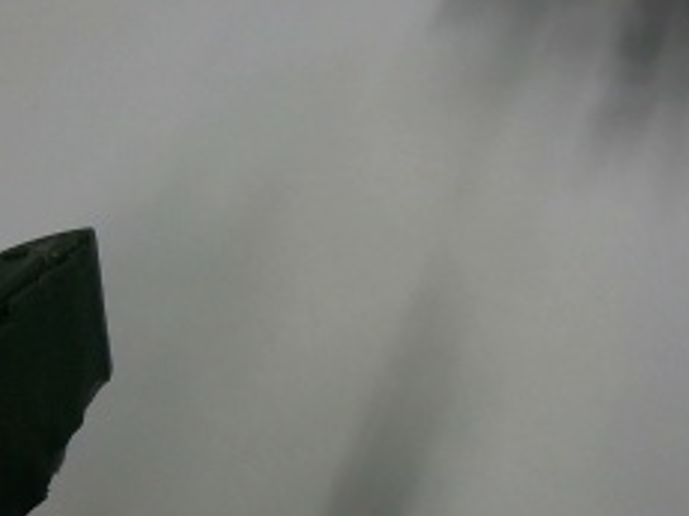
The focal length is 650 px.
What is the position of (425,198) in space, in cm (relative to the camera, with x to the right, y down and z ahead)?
(2.9, -2.2, 23.3)

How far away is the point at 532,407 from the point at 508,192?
79mm

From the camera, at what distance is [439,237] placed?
226 mm

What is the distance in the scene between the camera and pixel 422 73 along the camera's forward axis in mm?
261

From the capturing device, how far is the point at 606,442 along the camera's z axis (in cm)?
19.7

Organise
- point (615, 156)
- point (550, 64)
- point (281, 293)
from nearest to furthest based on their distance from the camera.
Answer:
1. point (281, 293)
2. point (615, 156)
3. point (550, 64)

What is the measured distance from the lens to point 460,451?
0.19 m

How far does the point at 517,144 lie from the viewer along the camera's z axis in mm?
248

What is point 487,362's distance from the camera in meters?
0.21

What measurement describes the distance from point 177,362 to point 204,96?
10.5 cm

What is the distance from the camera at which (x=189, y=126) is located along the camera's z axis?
0.24 metres

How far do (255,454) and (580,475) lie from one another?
3.78 inches

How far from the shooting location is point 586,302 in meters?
0.22

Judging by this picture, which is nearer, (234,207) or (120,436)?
(120,436)

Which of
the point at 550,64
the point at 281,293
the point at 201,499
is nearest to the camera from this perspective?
the point at 201,499

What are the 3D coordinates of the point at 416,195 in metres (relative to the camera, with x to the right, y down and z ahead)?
(0.026, -0.023, 0.234)

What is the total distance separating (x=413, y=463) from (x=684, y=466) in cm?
8.4

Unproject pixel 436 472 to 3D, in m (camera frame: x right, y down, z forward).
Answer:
(0.027, 0.062, 0.190)

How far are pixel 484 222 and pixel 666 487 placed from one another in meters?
0.10

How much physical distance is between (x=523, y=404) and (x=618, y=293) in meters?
0.06

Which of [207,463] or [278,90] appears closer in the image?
[207,463]

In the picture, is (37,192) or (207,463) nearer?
(207,463)

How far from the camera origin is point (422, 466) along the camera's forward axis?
0.19m
